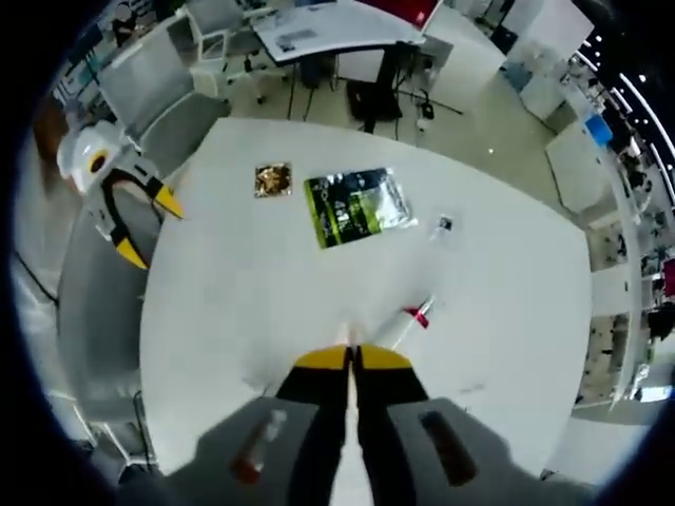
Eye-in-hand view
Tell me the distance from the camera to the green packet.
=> About 342 mm
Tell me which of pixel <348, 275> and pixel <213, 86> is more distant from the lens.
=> Pixel <213, 86>
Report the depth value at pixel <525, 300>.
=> About 347 mm
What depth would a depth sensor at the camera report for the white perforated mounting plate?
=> I don't see the white perforated mounting plate anywhere in the frame.
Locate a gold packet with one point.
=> <273, 179>
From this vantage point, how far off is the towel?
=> I don't see any towel in this image.
